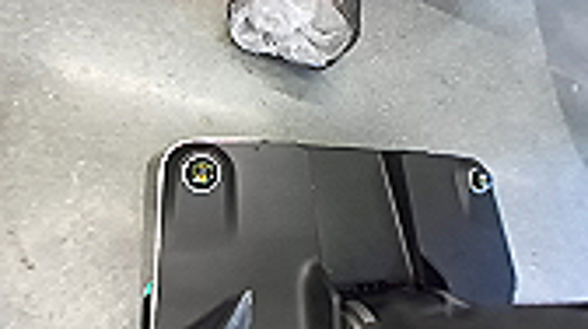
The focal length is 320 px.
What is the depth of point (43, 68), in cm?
66.5
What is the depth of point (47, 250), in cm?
61.9
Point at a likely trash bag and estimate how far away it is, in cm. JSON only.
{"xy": [288, 33], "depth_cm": 72.6}
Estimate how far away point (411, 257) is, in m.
0.56
